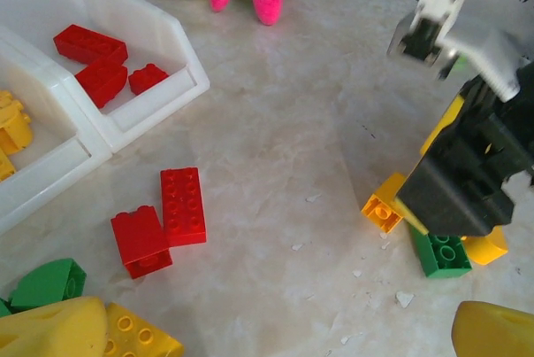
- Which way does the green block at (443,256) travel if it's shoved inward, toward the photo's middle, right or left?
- left
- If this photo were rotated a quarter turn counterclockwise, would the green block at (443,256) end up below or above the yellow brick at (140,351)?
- above
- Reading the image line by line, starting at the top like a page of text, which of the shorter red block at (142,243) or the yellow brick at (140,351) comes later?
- the yellow brick
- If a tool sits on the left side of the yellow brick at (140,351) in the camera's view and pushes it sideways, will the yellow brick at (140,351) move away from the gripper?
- no
